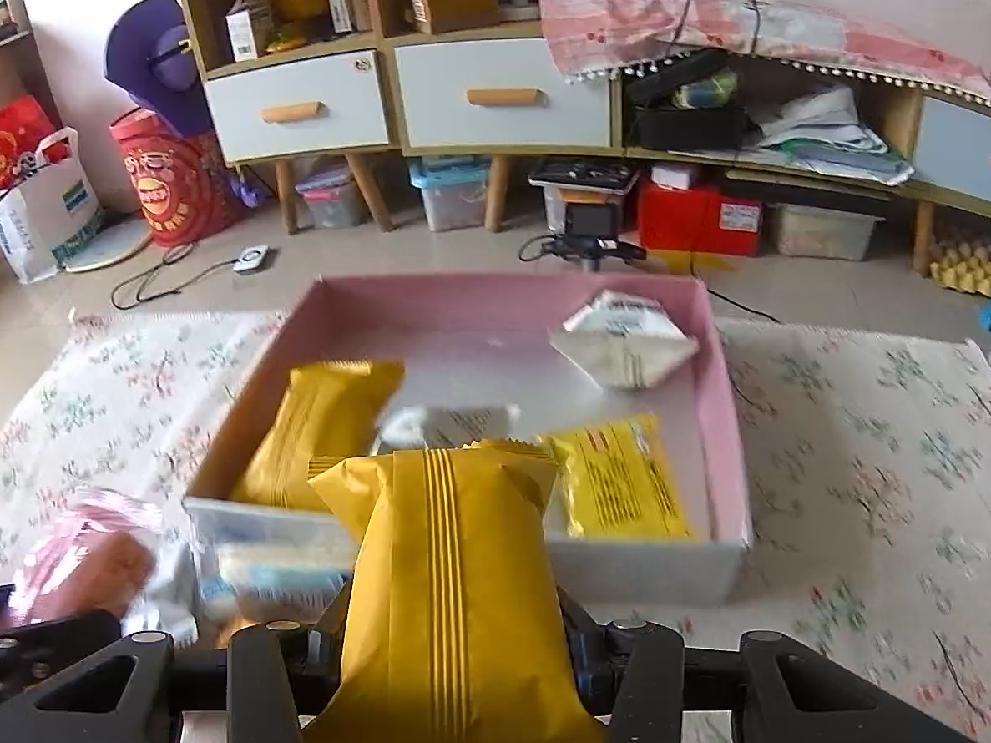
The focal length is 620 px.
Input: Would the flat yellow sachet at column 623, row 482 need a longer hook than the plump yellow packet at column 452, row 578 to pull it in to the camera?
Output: yes
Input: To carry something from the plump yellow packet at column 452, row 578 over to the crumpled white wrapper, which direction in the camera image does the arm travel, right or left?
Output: right
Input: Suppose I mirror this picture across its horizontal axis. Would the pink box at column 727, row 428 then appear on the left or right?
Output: right
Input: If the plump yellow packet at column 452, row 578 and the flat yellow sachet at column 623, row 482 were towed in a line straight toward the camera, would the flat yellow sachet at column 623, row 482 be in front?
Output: no
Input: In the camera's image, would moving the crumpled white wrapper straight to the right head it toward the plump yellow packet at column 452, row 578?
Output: no
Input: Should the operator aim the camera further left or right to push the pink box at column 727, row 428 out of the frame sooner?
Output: left
